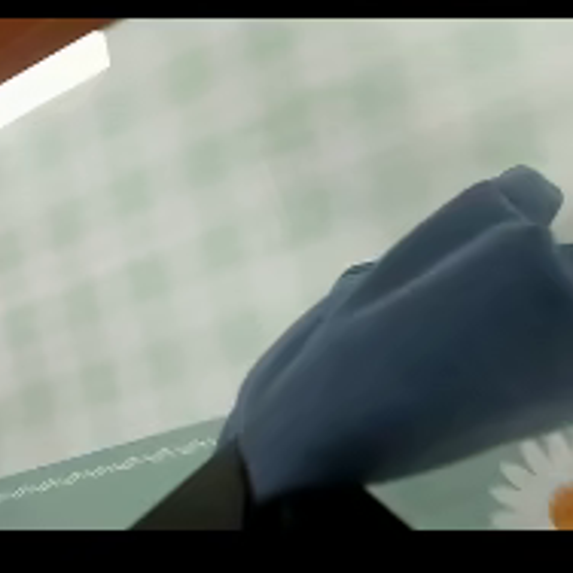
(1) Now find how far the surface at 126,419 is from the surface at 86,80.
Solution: 33.0 centimeters
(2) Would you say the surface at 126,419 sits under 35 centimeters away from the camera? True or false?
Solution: False
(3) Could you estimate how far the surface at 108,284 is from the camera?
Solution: 66.5 centimeters
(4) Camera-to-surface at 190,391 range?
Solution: 62.9 centimeters
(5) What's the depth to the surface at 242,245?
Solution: 61.0 centimeters
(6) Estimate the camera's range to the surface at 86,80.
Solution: 68.0 centimeters
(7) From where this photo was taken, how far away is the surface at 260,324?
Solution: 60.1 centimeters
